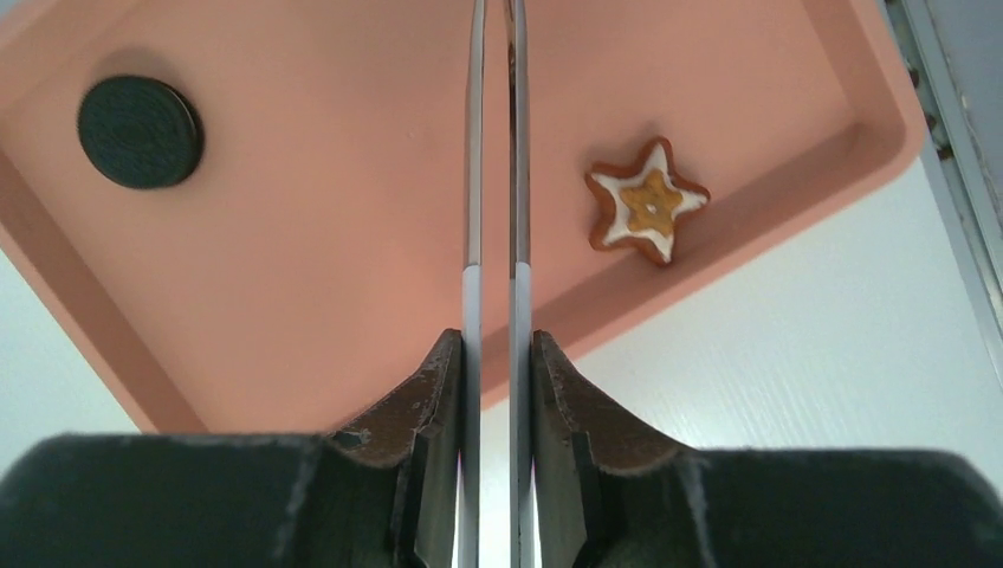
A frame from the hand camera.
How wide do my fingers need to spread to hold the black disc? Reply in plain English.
About 49 mm, judging by the image.
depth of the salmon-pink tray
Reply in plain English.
That's 231 mm.
